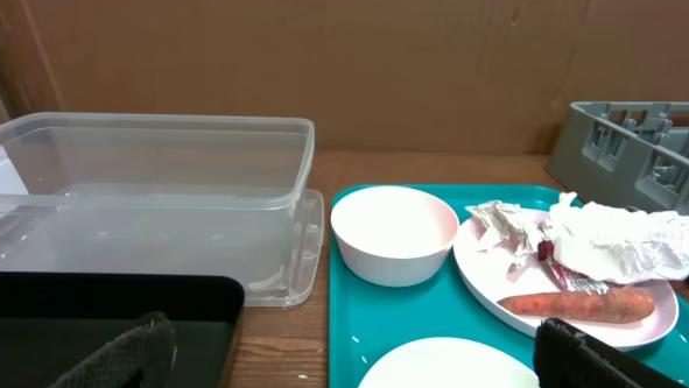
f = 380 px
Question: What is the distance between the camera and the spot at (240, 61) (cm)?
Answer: 56.2 centimetres

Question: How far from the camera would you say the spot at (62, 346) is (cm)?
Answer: 28.2 centimetres

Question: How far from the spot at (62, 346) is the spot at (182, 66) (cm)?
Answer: 42.0 centimetres

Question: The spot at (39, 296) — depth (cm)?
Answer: 29.2 centimetres

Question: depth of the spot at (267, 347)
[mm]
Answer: 287 millimetres

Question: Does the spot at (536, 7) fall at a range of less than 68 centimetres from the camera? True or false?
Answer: true

